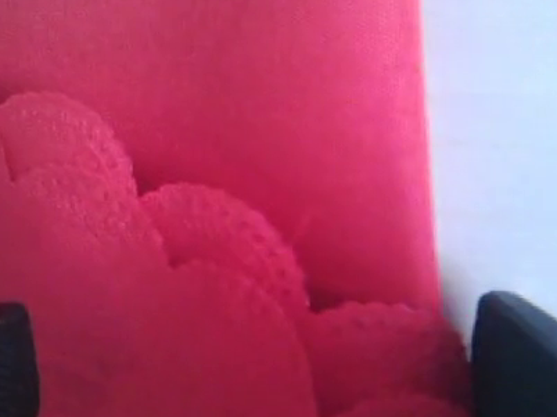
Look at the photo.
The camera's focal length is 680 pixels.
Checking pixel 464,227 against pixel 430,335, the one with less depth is pixel 430,335.
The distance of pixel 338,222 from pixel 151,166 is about 3.5 cm.
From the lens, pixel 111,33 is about 12.0 cm away.
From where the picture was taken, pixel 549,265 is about 12.8 cm away.
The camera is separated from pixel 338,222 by 12.0 cm.
